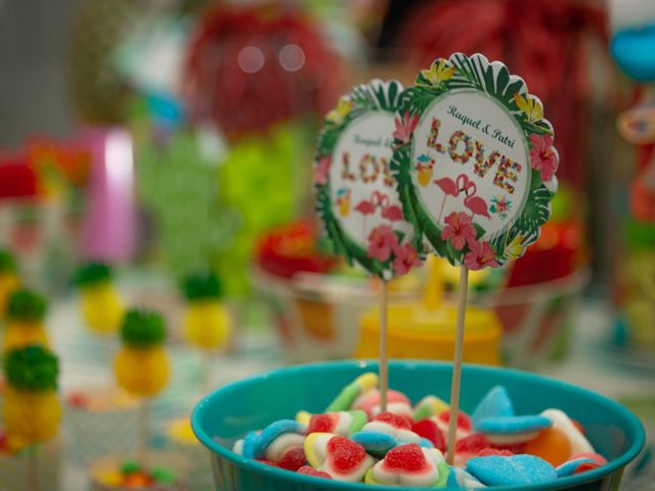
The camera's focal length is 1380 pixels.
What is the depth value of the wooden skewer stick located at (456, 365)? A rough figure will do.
48 cm

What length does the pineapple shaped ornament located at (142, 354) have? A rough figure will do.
4 cm

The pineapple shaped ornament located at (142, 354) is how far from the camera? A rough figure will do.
59 cm

